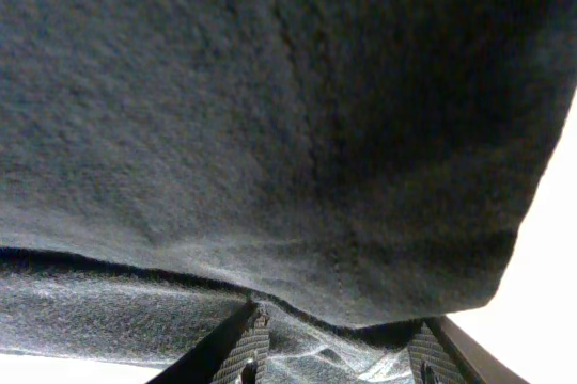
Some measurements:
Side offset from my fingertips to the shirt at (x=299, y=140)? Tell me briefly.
Estimate: 0.6 cm left.
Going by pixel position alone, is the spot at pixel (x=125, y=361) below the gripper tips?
Yes.
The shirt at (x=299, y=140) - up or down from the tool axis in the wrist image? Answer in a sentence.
Go up.
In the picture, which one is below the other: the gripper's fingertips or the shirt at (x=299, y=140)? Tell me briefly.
The gripper's fingertips appear below the shirt at (x=299, y=140) in the picture.
